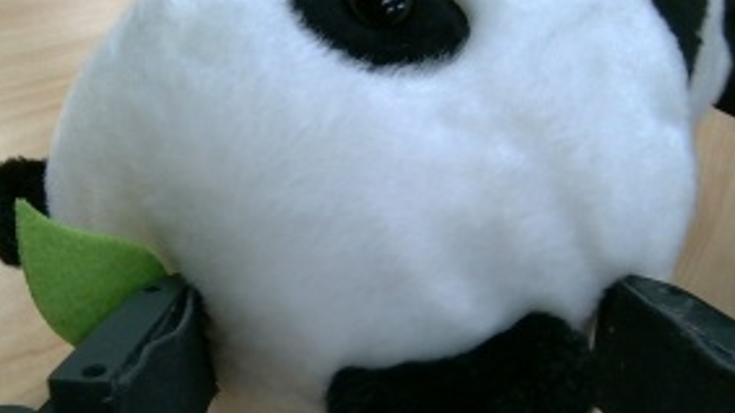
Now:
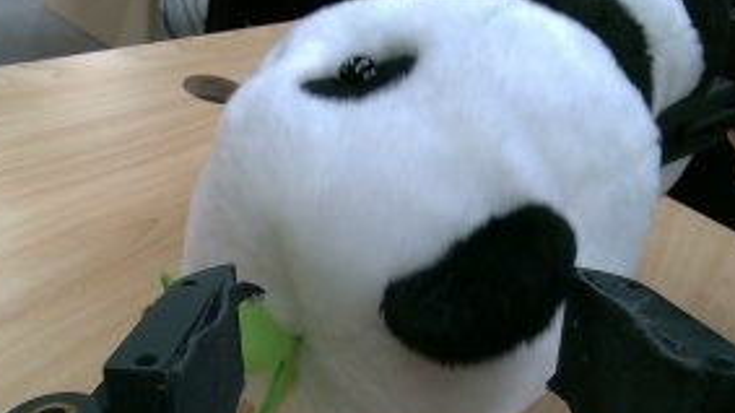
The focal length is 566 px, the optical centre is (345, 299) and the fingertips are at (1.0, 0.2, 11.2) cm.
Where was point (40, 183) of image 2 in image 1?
[25, 105]
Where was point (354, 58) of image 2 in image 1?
out of view
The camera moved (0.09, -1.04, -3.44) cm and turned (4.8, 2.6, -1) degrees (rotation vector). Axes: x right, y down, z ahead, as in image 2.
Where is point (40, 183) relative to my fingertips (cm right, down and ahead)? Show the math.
Match in image 1: (25, 105)
Lens distortion: small
Corrected for the turn = (25, 105) rotated by (-4.8, -2.6, 1) degrees = (2, 147)
Disparity in x = 2 - 40 = -38 px
Pixels from centre = 2 - 345 = -343 px
Depth = (focal length * move right - pixels from centre * move ahead) / disparity = (566 * 0.09 - (-343) * (-3.44)) / (-38) = (50.94 - 1179.92) / (-38) = -1128.98 / (-38) = 29.7 cm
Right of the camera ≈ -16.2 cm
Down from the camera ≈ -6.1 cm
Offset = (right, down, depth) - fingertips = (-16.2, -6.1, 29.7) - (1.0, 0.2, 11.2) = (-17.2, -6.3, 18.5) cm
Would the fingertips close on that exact spot? no
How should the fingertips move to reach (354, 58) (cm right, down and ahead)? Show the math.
Match in image 1: out of view, so can't triangulate
Estimated depth ≈ 13.7 cm
Right of the camera = (x - centre x) * depth / focal length = (354 - 345) * 13.7 / 566 = 0.2 cm
Down from the camera = (y - centre y) * depth / focal length = (58 - 299) * 13.7 / 566 = -5.8 cm
Offset = (right, down, depth) - fingertips = (0.2, -5.8, 13.7) - (1.0, 0.2, 11.2) = (-0.8, -6.0, 2.5) cm
Would the fingertips close on that exact spot? no
